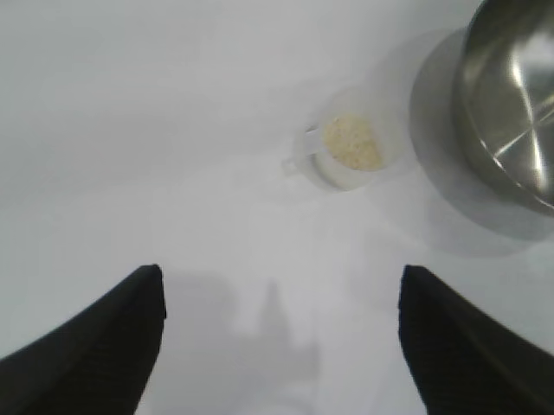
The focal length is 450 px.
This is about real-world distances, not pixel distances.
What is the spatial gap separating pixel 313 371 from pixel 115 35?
0.345m

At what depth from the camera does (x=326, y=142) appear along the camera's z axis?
39.5cm

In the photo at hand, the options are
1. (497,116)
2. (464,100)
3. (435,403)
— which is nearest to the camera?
(435,403)

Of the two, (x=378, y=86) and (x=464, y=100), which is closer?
(x=464, y=100)

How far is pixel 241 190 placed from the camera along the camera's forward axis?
1.279 ft

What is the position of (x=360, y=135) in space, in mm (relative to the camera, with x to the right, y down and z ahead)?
(66, -52, 380)

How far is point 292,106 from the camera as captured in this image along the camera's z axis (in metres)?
0.411

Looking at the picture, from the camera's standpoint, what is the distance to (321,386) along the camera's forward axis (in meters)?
0.355

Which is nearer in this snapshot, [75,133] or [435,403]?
[435,403]

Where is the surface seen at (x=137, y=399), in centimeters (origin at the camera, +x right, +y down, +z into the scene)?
(-3.4, 4.8, 10.6)

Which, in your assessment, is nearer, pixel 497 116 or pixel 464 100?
pixel 464 100

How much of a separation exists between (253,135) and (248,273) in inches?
4.85

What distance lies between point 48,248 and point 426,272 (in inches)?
13.40

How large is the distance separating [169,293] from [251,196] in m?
0.105

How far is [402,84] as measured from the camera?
0.423m

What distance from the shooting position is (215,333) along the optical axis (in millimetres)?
360

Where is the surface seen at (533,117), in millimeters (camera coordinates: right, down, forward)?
(231, -73, 415)

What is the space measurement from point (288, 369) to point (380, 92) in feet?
0.847

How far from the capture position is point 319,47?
0.426m

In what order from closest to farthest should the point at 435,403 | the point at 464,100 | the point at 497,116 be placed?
the point at 435,403
the point at 464,100
the point at 497,116

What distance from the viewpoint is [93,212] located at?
377 mm

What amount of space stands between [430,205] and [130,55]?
0.304 m

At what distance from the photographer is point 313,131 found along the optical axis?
0.406m
